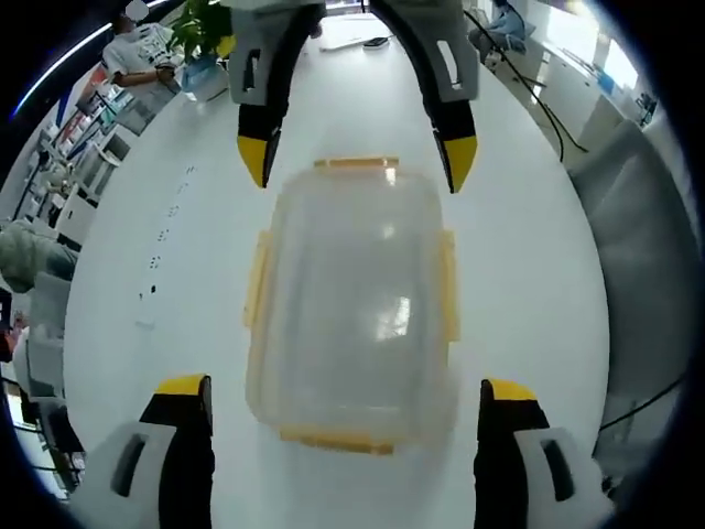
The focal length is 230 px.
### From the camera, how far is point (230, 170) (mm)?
281

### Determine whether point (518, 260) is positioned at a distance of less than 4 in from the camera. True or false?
false

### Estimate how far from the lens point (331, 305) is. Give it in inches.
7.7

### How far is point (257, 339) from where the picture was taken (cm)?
19.5

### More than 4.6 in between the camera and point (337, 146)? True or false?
true

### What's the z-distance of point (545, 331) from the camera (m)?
0.158

